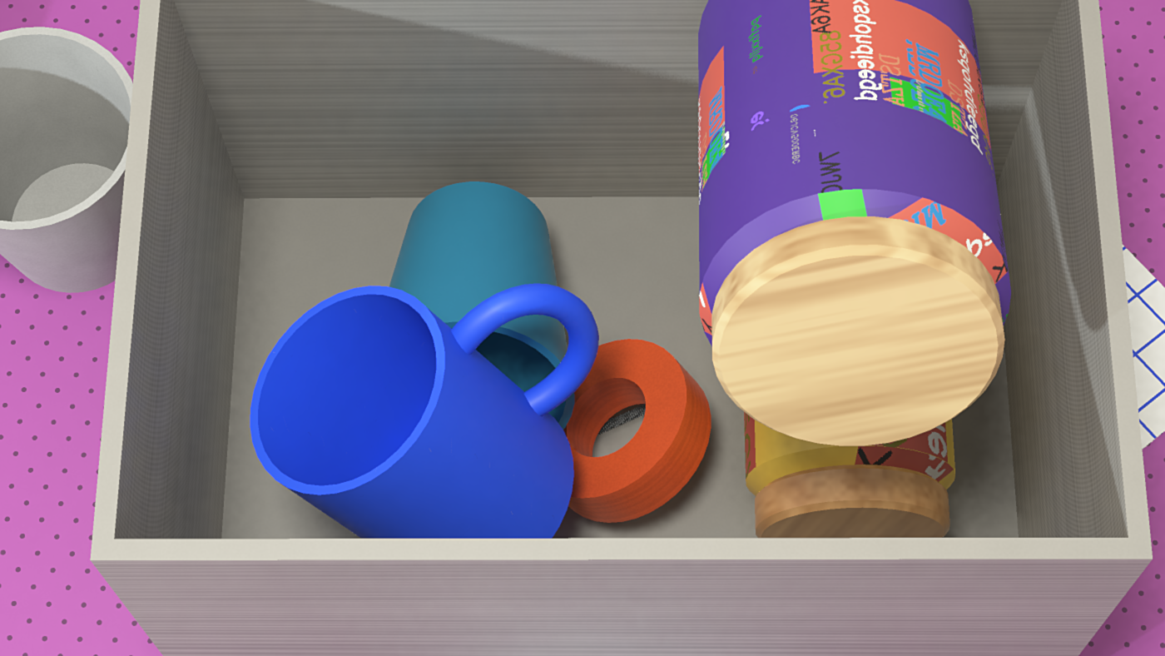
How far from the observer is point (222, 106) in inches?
31.38

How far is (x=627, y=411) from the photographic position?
82.6 centimetres

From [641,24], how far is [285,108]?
13.8cm

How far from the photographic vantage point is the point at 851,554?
2.084 feet

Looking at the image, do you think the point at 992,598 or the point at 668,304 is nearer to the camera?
the point at 992,598

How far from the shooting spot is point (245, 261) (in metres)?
0.856

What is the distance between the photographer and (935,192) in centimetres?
61.4

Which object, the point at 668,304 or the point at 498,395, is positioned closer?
the point at 498,395

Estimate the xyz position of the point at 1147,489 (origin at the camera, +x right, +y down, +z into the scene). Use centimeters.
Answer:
(20.6, 5.9, 82.1)

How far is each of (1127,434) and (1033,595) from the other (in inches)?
2.29

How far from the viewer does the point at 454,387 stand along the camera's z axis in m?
0.696

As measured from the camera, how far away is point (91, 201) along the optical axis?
0.779 m

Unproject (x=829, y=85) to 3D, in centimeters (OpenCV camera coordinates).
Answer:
(7.0, -6.9, 64.0)

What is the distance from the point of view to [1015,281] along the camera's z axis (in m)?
0.814

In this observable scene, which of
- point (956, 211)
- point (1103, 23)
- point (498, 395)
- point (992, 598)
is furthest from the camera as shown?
point (1103, 23)

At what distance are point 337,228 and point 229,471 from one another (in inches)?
4.09

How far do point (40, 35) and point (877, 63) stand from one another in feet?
1.057
